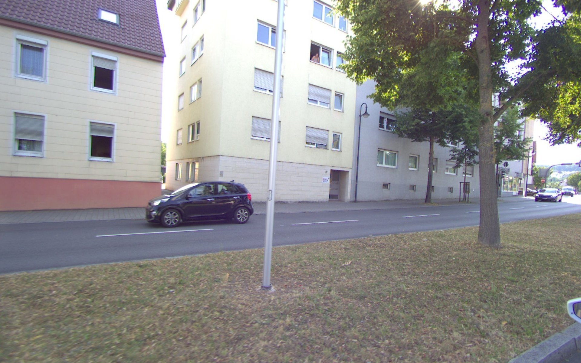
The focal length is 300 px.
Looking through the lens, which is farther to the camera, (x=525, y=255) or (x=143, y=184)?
(x=143, y=184)

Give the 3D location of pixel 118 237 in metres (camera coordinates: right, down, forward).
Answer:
(-4.33, 1.28, 7.41)

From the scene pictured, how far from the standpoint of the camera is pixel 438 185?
94.8ft

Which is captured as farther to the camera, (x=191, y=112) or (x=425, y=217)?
(x=191, y=112)

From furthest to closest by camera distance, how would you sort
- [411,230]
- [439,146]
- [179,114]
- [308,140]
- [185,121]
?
[439,146], [179,114], [185,121], [308,140], [411,230]

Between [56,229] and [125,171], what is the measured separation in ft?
18.7

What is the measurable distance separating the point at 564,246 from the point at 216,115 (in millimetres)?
14908

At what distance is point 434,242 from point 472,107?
294cm

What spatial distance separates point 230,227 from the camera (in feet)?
30.6

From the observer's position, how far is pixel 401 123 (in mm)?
21459

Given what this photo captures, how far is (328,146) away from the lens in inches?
796

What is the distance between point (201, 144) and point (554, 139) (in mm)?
19535

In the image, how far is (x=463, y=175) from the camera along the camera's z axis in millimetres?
32031

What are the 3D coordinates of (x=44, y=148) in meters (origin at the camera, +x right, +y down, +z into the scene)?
(-9.92, -1.34, 11.92)

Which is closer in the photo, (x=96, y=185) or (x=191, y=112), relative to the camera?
(x=96, y=185)

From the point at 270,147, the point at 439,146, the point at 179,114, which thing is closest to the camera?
the point at 270,147

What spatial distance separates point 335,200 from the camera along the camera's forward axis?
1998 centimetres

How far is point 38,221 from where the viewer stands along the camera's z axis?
957 centimetres

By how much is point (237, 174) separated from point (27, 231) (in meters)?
9.72

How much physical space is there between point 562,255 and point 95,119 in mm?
15947

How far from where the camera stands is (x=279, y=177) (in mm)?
18174

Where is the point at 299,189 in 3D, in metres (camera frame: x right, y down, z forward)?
(0.41, 0.36, 19.07)

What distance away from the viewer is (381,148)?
23774 mm
